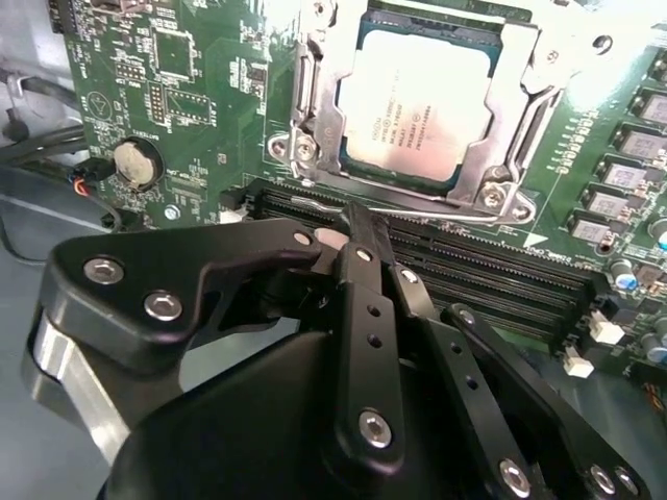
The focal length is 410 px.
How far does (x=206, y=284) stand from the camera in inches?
3.28

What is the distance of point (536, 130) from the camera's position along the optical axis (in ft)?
0.42

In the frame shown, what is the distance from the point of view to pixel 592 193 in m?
0.14

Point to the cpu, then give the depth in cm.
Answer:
[417, 103], 13.3 cm

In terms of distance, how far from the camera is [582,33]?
115 mm

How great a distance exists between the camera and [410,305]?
110 millimetres

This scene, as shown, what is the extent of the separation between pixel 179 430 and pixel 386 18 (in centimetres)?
12.1

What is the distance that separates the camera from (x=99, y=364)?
0.07 m

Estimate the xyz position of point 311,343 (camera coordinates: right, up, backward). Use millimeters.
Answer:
(-4, -20, -85)

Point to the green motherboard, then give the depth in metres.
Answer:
[198,95], 0.162 metres

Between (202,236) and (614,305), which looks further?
(614,305)

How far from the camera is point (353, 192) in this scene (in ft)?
0.54

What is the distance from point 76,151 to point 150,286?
0.597 ft

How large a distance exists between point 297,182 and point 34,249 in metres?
0.13

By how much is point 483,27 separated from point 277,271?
9.1 centimetres

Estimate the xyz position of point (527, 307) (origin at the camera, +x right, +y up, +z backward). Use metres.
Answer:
(0.080, -0.025, -0.168)

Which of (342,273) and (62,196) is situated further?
(62,196)

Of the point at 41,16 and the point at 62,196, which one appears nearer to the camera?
the point at 41,16

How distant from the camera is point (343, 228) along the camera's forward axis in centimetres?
14.3
